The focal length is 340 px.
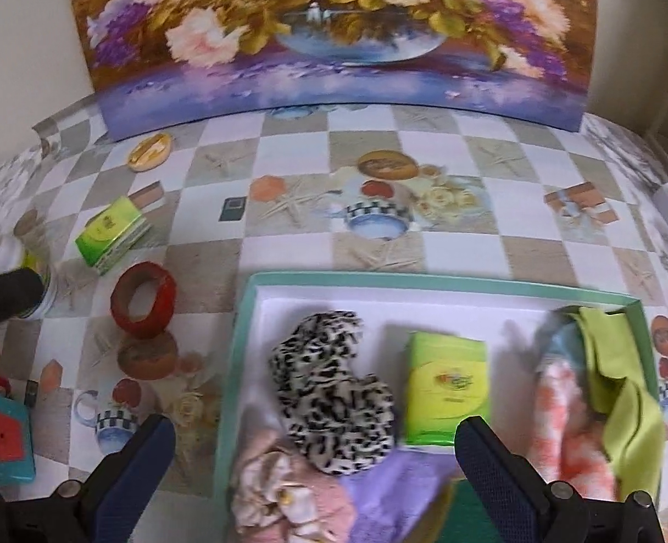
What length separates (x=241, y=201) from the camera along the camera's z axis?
0.27 m

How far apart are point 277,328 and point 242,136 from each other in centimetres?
20.9

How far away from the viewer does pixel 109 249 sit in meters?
0.23

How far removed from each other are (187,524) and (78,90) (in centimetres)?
58.3

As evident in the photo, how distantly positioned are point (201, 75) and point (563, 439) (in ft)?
1.41

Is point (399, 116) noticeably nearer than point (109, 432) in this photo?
No

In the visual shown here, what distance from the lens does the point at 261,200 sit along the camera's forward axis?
0.870 feet

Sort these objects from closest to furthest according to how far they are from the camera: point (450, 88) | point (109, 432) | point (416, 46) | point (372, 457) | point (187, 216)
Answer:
1. point (372, 457)
2. point (109, 432)
3. point (187, 216)
4. point (416, 46)
5. point (450, 88)

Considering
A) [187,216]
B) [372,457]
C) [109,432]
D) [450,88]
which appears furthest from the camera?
[450,88]

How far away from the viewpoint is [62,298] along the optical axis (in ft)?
0.76

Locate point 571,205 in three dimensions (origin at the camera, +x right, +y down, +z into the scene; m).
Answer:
(0.225, -0.070, 0.260)

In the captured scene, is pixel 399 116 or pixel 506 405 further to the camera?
pixel 399 116

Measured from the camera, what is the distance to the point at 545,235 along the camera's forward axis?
24.3cm

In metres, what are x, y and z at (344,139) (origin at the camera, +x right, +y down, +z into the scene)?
(0.011, -0.124, 0.300)

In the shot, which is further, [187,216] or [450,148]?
[450,148]

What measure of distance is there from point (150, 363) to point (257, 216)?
0.14m

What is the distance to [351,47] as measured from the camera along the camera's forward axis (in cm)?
28.7

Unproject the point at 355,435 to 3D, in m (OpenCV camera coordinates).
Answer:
(0.011, 0.076, 0.145)

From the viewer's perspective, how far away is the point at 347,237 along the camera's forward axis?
0.799ft

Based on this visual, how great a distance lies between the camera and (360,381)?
0.15 m

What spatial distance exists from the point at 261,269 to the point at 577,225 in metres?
0.28

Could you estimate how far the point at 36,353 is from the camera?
20.5 centimetres

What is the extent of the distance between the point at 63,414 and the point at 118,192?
0.22 m
